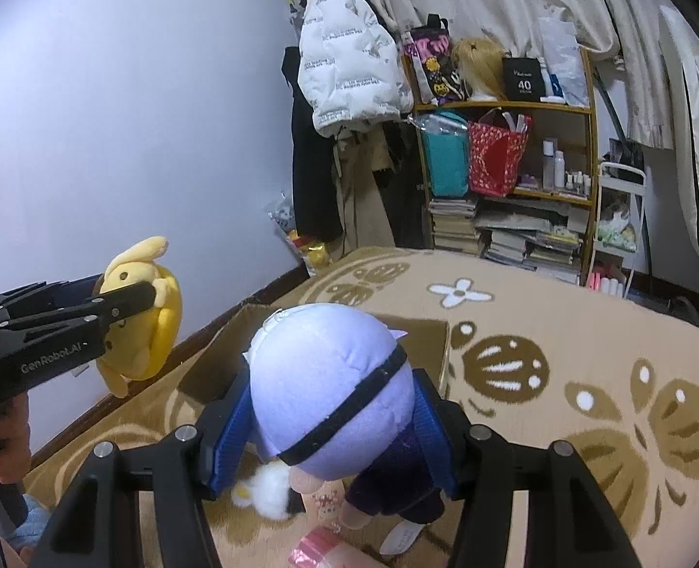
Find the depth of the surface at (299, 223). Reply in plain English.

The z-distance from the camera to the surface at (299, 223) is 48 inches.

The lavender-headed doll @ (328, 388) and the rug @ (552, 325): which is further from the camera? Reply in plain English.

Comparing the lavender-headed doll @ (328, 388) with the rug @ (552, 325), the object at greater depth is the rug.

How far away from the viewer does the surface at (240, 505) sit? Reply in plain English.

The surface at (240, 505) lies at roughly 9 inches from the camera.

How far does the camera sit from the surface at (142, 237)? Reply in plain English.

The distance from the camera to the surface at (142, 237) comes out to 36 inches.

